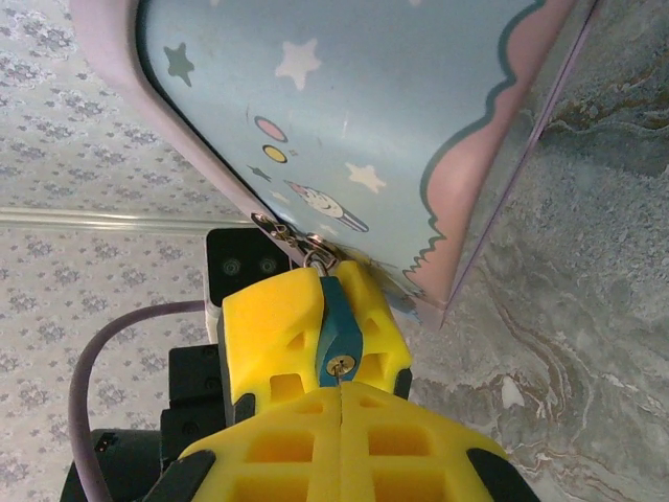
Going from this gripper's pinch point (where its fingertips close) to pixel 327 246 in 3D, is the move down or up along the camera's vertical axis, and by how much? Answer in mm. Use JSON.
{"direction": "up", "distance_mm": 37}

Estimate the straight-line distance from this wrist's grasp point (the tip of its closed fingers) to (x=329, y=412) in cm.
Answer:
1.7

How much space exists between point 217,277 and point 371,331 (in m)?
0.09

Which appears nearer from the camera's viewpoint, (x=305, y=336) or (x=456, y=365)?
(x=305, y=336)

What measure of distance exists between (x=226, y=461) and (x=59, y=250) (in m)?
0.95

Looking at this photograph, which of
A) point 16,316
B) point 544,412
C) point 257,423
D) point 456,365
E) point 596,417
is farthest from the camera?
point 16,316

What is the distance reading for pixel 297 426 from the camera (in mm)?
72

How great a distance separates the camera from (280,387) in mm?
105

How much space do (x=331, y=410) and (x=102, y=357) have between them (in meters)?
0.82

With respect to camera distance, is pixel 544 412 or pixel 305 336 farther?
pixel 544 412

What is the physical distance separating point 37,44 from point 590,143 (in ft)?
1.97

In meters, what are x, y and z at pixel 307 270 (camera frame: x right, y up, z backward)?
(-0.007, -0.005, -0.105)

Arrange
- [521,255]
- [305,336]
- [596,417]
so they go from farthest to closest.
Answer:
[521,255]
[596,417]
[305,336]

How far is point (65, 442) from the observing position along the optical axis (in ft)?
2.25

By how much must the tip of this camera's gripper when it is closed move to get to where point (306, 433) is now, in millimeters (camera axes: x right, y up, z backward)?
(-6, 4, 22)

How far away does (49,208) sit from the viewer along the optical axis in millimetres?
831

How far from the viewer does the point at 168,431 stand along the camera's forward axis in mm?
145

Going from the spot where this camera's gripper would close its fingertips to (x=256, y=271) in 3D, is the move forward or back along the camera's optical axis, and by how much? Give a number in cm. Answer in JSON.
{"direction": "forward", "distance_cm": 9.0}

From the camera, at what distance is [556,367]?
0.652 feet

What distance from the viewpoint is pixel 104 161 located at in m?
0.71

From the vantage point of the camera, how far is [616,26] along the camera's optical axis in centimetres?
17.0

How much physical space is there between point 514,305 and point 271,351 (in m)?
0.18

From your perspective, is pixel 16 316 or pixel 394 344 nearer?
pixel 394 344

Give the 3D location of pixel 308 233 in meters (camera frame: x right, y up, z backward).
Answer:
(-0.008, 0.005, -0.111)

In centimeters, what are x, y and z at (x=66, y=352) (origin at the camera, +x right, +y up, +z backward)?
(-50.1, -19.0, -74.9)

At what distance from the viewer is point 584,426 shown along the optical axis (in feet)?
0.59

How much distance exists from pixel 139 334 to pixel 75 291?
158 millimetres
